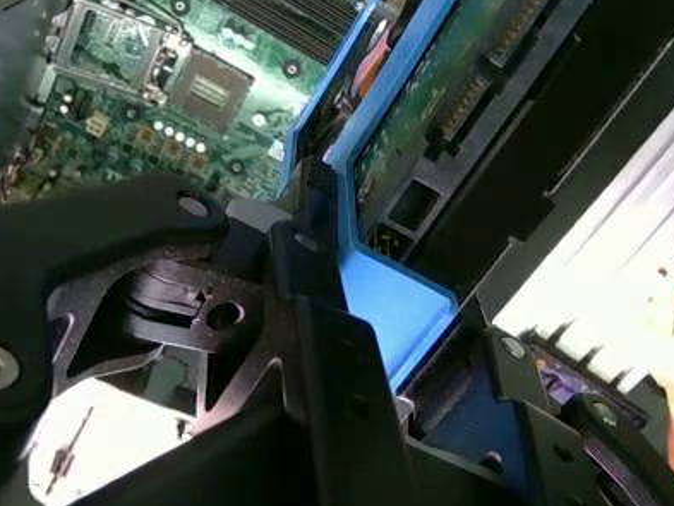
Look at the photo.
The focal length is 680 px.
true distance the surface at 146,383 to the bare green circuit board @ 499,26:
29.3 centimetres
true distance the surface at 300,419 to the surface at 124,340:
3.8 centimetres
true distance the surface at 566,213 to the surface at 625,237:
24.5 centimetres
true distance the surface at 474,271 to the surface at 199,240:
6.0 centimetres
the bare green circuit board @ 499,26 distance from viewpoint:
12.1 centimetres
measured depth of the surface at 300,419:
8.0 centimetres
